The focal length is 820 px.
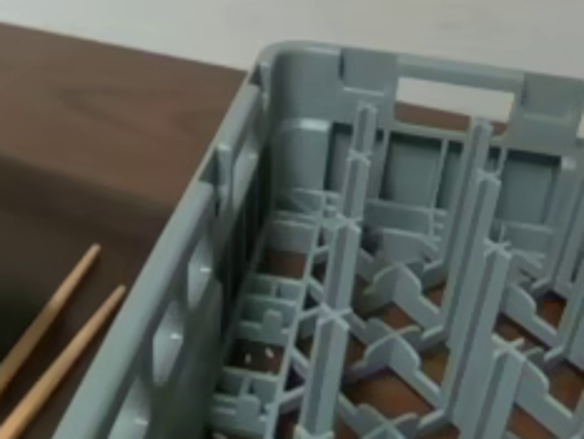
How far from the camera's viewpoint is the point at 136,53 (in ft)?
2.169

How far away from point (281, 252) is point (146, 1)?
31.0 centimetres

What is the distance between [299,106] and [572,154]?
146mm

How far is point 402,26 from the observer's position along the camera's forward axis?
598 mm

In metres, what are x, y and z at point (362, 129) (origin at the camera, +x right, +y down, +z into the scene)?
(0.037, -0.048, 0.433)

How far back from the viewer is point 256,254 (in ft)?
1.345

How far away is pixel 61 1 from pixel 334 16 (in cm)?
23.5

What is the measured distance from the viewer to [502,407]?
0.255 metres

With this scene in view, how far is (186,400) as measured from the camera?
0.283 m

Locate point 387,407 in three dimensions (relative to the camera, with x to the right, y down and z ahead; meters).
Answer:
(0.039, 0.077, 0.342)

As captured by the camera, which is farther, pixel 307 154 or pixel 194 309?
pixel 307 154

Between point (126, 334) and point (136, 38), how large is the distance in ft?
1.599

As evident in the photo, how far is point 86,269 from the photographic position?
0.398 metres

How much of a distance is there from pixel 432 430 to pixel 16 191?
26.7cm

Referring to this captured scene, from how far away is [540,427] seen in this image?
341 millimetres

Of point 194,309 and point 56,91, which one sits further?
point 56,91

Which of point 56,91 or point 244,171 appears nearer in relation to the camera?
point 244,171

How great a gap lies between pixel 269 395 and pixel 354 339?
0.184 ft

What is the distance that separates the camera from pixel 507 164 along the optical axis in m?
0.444

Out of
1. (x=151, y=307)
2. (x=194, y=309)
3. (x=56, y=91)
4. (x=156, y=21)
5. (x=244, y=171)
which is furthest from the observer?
(x=156, y=21)

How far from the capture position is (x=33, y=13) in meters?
0.682

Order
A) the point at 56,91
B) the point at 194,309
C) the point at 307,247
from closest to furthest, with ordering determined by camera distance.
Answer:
the point at 194,309, the point at 307,247, the point at 56,91

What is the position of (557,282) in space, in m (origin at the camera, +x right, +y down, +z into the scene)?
(0.132, 0.031, 0.414)
